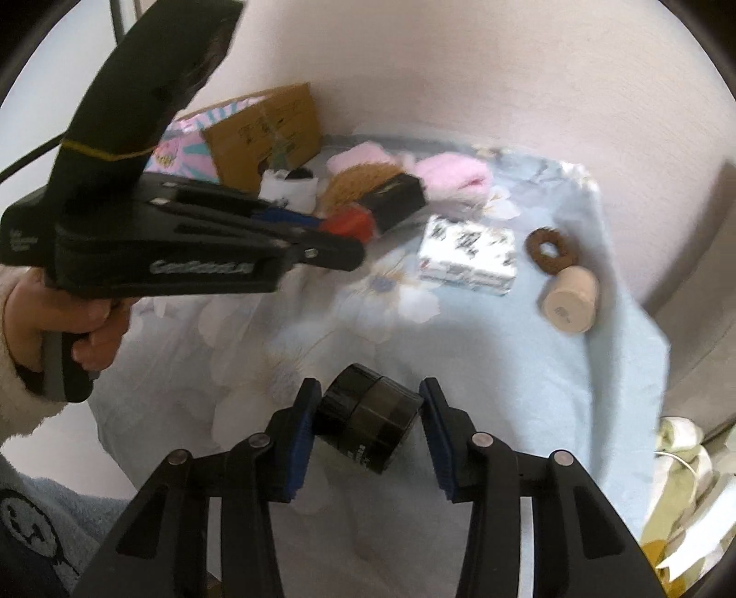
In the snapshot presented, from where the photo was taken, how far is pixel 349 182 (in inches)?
6.60

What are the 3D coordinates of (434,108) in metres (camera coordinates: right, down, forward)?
(0.067, -0.205, 0.227)

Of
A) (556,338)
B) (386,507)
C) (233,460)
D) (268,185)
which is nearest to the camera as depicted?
(233,460)

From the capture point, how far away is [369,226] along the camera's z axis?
14.7 centimetres

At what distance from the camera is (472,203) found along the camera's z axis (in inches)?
7.15

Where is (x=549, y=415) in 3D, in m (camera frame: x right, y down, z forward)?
(0.092, 0.053, 0.114)

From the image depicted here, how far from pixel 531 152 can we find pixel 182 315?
1.113 ft

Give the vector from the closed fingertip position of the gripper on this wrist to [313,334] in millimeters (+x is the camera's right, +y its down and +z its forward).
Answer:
(-31, -23, 26)

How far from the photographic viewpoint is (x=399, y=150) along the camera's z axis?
282 mm

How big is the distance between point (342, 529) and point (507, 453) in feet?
0.266

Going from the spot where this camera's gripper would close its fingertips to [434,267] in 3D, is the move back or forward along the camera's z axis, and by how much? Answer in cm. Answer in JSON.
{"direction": "forward", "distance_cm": 3.4}

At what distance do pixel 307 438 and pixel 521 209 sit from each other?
24.1cm

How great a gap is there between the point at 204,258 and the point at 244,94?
1.176 feet

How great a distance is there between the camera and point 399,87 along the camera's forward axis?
221 mm

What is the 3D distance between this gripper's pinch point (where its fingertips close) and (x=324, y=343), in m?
0.038

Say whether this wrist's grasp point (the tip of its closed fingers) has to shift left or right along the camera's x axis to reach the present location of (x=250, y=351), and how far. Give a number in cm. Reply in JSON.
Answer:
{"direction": "left", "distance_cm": 6.8}

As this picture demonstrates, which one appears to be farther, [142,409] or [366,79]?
[366,79]

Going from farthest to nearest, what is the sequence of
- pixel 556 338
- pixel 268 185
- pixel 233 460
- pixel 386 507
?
pixel 268 185
pixel 556 338
pixel 386 507
pixel 233 460

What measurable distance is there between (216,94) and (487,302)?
454mm

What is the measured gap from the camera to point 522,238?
0.190 meters

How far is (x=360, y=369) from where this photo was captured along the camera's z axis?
10.6 centimetres

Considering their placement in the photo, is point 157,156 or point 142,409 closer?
point 142,409

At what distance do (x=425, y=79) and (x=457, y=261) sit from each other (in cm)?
20.4

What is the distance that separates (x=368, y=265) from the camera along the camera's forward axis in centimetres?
18.2

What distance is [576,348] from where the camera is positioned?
13.1 centimetres

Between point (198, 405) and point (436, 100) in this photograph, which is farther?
point (436, 100)

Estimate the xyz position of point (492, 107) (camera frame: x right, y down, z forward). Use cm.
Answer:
(11.9, -19.5, 19.9)
